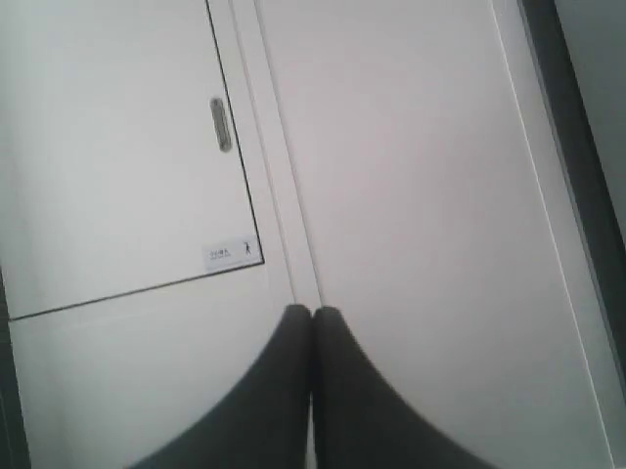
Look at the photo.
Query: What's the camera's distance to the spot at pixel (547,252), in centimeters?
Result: 106.2 centimeters.
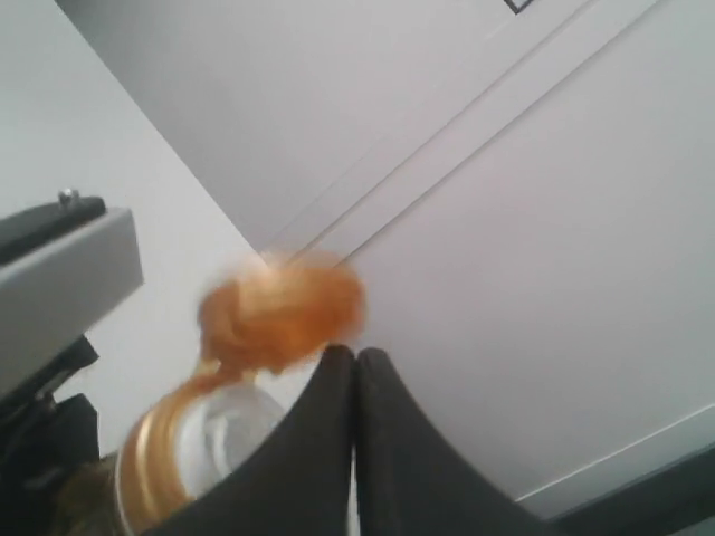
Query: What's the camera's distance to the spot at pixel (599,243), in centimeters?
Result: 87.4 centimeters.
